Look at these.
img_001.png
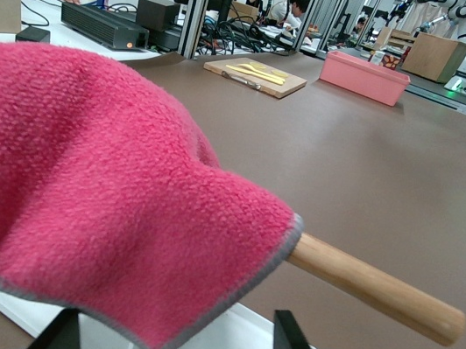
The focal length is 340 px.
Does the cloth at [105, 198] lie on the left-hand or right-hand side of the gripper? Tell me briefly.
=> I'm going with left.
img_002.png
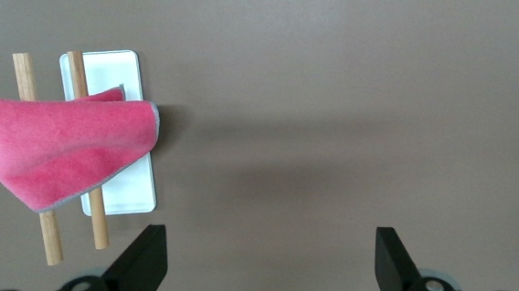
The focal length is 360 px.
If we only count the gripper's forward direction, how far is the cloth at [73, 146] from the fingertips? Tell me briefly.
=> 22.0cm along the approach axis.
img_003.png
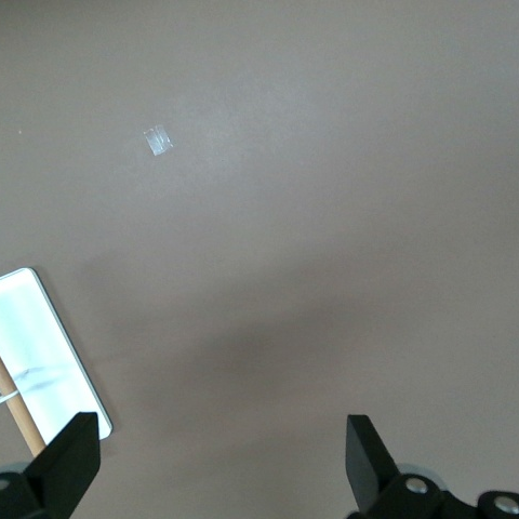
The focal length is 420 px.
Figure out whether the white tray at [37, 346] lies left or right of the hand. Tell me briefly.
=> My answer: left.
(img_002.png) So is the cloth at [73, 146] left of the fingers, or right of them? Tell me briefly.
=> Should be left.
